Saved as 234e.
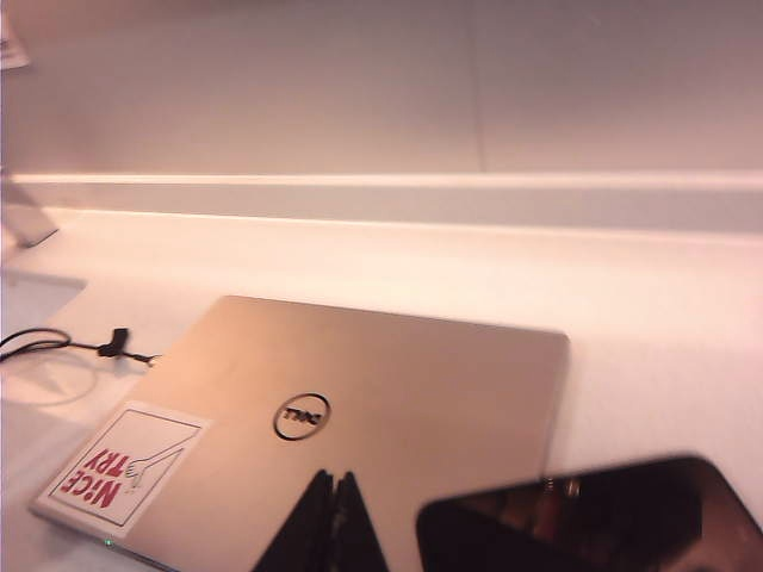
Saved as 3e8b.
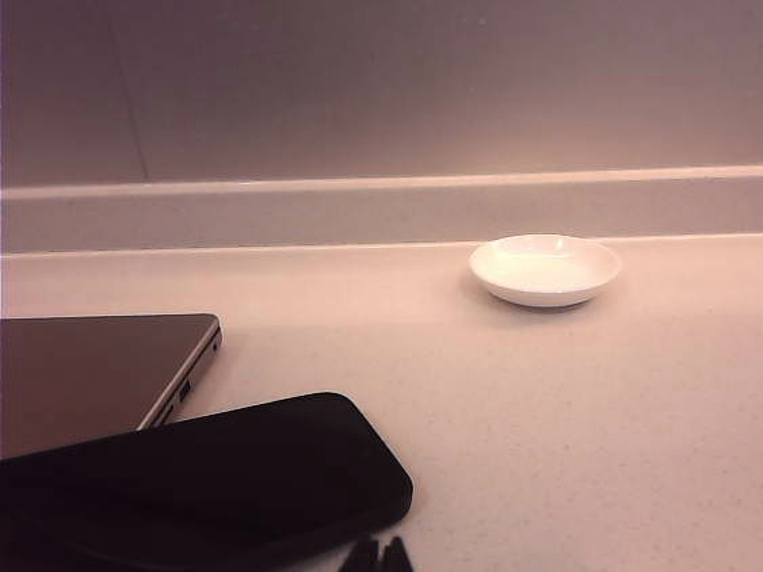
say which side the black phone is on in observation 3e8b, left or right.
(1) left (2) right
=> 1
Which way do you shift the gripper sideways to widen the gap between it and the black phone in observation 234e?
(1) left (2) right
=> 1
